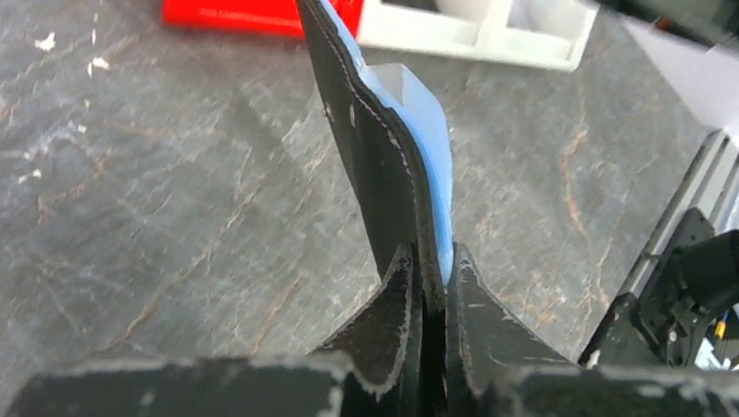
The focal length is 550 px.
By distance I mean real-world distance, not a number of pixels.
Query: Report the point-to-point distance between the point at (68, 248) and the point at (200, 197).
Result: Roughly 0.065 m in a straight line.
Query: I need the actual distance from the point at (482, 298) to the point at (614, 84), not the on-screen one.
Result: 0.564 m
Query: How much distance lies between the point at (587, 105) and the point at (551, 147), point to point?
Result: Estimated: 0.098 m.
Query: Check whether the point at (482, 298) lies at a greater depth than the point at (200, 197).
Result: No
